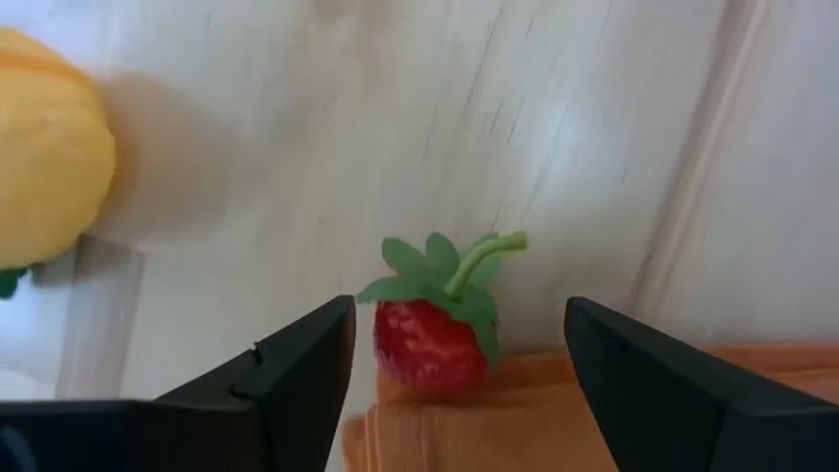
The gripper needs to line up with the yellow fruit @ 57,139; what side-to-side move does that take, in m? It comes to 0.094m to the left.
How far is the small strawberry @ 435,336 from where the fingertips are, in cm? The fingertips are 1.5cm from the small strawberry @ 435,336.
